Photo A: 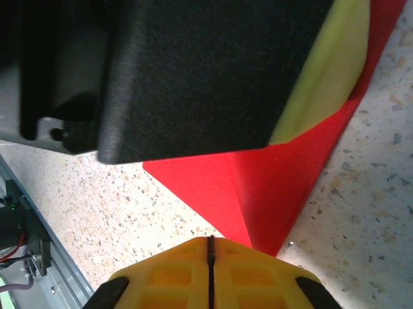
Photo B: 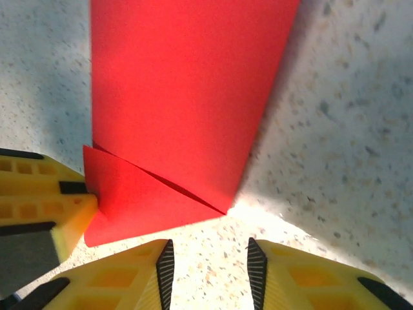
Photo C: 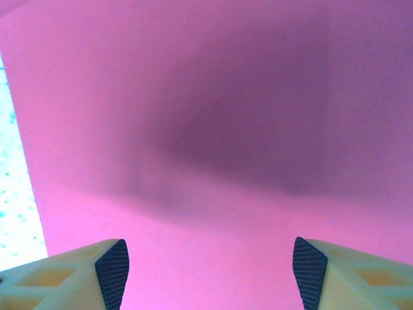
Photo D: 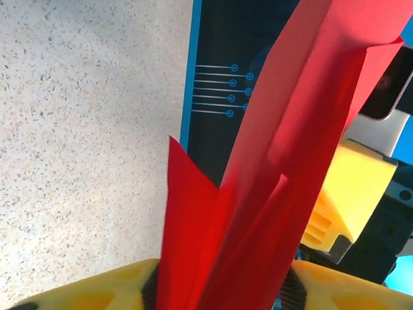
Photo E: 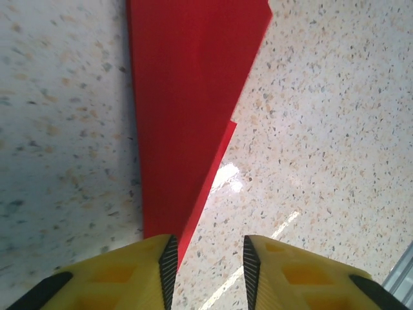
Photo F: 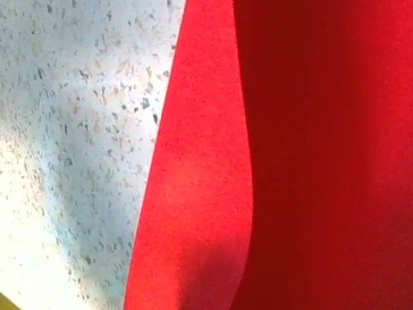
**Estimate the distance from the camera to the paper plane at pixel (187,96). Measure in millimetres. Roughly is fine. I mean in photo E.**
around 110 millimetres

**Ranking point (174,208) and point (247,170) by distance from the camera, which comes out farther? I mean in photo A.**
point (174,208)

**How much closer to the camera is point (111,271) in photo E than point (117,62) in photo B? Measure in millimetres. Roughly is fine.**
72 millimetres

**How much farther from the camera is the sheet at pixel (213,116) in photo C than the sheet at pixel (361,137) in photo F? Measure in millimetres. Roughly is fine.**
45 millimetres

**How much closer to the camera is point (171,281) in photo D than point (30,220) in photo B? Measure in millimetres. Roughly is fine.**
46 millimetres

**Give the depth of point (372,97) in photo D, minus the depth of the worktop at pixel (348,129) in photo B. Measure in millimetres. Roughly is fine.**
80 millimetres

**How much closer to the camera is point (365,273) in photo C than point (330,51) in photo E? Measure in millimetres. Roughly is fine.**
84 millimetres

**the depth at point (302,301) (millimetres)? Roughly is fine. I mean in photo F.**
around 73 millimetres

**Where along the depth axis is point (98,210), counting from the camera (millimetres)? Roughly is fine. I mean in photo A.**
around 216 millimetres

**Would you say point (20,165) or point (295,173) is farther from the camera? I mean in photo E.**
point (295,173)

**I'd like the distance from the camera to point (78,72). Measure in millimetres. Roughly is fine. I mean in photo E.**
around 91 millimetres

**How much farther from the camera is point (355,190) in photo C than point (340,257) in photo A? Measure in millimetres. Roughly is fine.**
30 millimetres

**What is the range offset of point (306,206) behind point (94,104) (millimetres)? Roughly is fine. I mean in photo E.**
around 63 millimetres

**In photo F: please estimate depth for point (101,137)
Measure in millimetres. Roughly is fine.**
around 137 millimetres

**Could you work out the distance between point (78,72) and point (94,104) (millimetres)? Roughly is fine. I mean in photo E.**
around 13 millimetres

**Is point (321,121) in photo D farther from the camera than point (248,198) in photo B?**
no

